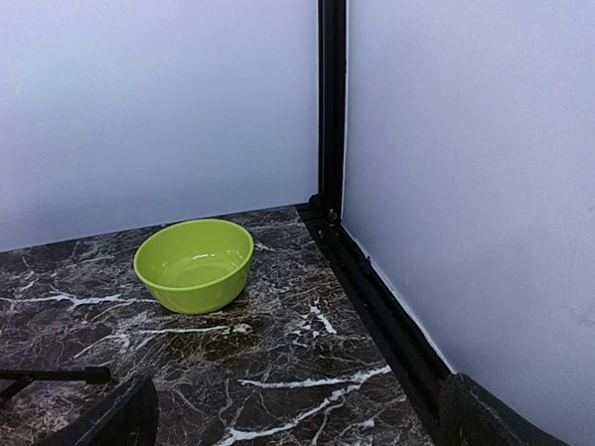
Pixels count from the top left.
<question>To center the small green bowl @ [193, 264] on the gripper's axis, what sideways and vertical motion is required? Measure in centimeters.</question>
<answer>Left by 10.9 centimeters and down by 9.5 centimeters</answer>
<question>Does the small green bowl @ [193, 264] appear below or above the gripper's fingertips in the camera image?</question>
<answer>Above</answer>
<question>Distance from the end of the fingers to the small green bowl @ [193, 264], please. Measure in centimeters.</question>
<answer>Approximately 26.9 centimeters</answer>
